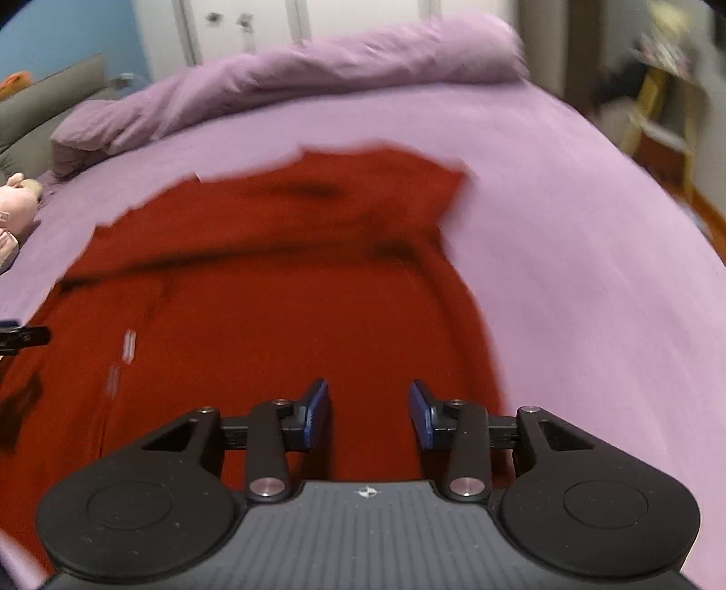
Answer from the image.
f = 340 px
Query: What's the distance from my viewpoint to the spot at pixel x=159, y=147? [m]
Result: 0.698 meters.
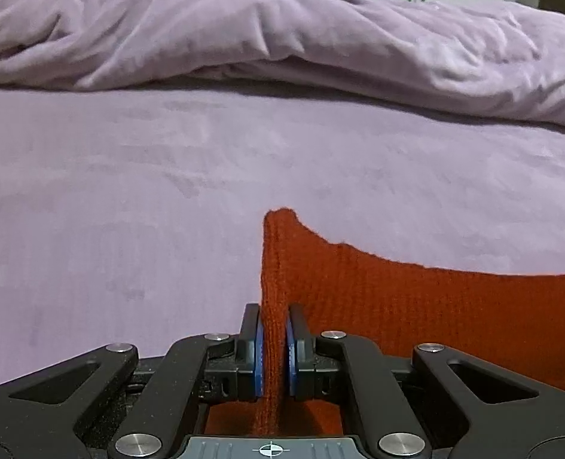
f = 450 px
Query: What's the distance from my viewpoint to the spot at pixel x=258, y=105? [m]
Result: 0.677 meters.
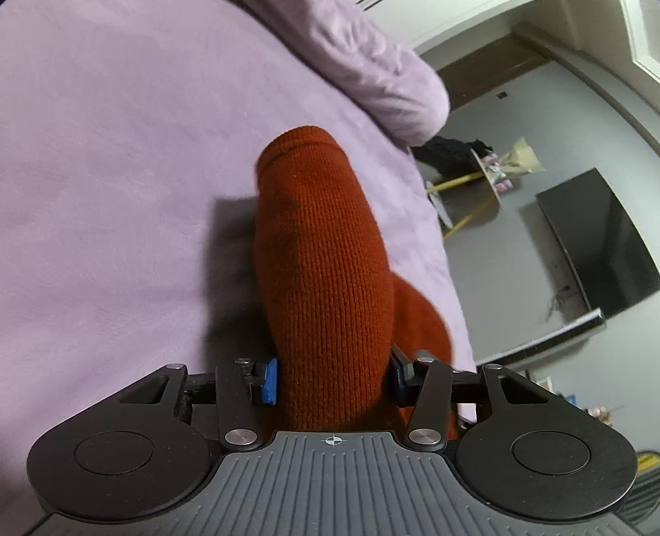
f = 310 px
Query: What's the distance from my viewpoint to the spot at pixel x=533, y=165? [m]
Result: 1.697 meters.
